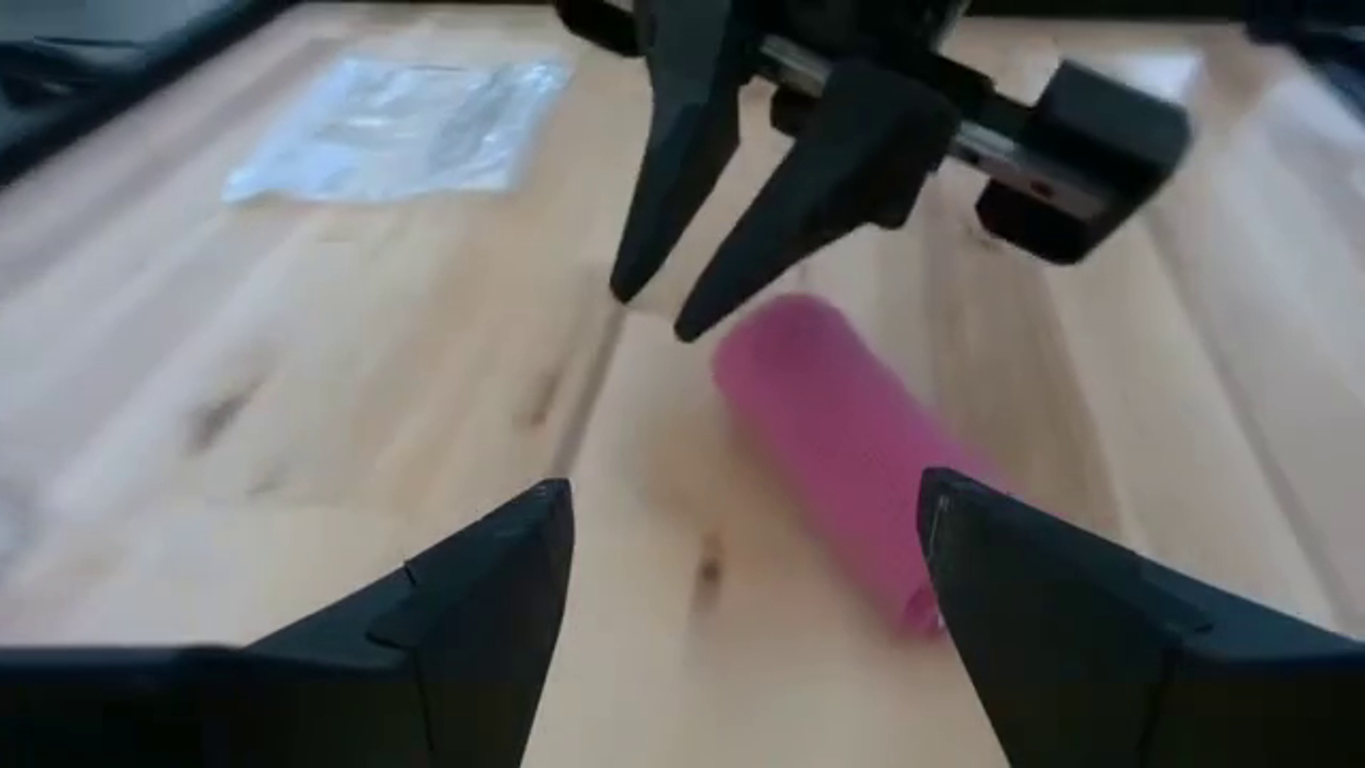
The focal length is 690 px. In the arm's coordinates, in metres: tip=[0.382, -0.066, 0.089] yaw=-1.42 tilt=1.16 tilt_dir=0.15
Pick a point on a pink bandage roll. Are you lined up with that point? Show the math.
Pink bandage roll: at (849, 438)
Spot straight below the gripper: (728, 734)
Error right in the image ~ 0.035 m
Error up in the image ~ 0.065 m
Image right, in the arm's axes = (cos(yaw), sin(yaw)) = (cos(-1.42), sin(-1.42)) = (0.150, -0.989)
Image up, in the arm's axes = (-sin(yaw), cos(yaw)) = (0.989, 0.150)
Move = error right * image right + error up * image up = 0.035 * (0.150, -0.989) + 0.065 * (0.989, 0.150) = (0.070, -0.025) m
Goal = tip + move = (0.382, -0.066) + (0.070, -0.025) = (0.452, -0.091) m
Length of the move = sqrt(0.070**2 + (-0.025)**2) = 0.074 m
Lined up (within 0.02 m)? 0.074 >= 0.02, so no
